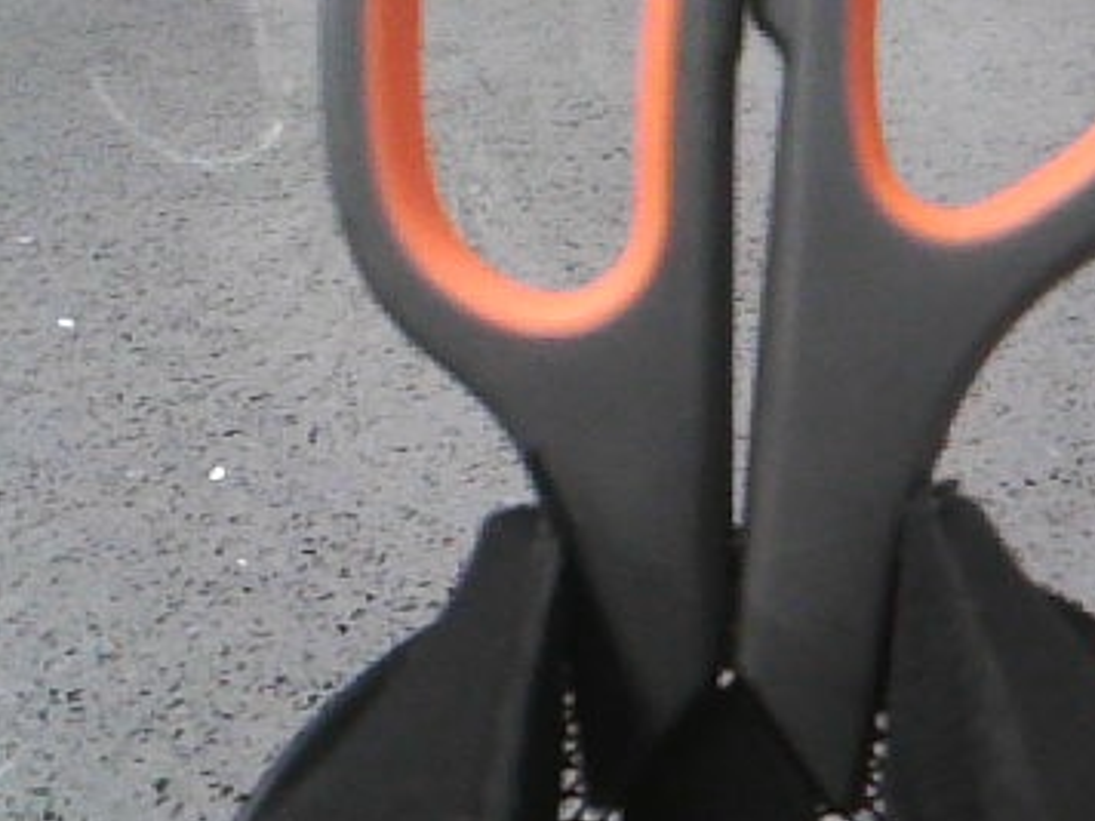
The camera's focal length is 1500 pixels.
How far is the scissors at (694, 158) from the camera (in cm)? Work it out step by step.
Real span ≈ 6.0 cm
Edge pixels: (323, 6), (1035, 298)
Span in pixels = √((1035 − 323)² + (298 − 6)²) = 770 px
Depth = focal length × real span ÷ span in pixels = 1500 × 6.0 ÷ 770 = 11.7 cm
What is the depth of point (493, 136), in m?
0.481
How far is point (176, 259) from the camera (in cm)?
41.6
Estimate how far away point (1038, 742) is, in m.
0.079
